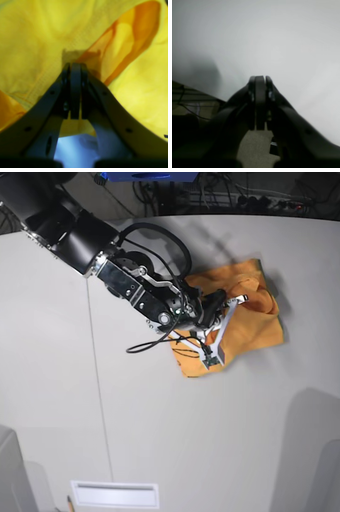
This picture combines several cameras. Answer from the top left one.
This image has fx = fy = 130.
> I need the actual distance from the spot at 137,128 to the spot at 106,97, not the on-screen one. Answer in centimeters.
2.6 cm
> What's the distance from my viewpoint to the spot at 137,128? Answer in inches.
2.4 in
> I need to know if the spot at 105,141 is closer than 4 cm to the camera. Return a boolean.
false
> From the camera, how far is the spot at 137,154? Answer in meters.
0.047 m
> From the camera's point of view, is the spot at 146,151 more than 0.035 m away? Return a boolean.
true
